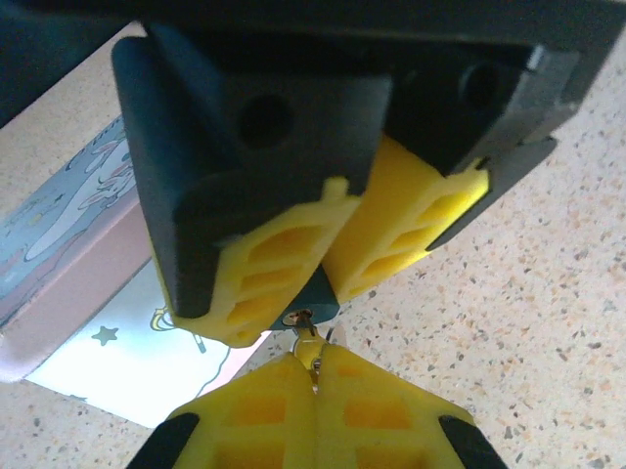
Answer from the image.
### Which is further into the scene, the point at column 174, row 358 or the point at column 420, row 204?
the point at column 174, row 358

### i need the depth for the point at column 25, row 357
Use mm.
98 mm

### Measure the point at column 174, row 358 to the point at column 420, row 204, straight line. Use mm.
106 mm

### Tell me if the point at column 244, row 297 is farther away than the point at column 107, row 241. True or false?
false

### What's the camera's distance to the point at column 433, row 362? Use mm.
155 mm

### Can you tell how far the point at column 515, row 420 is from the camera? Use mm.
135 mm

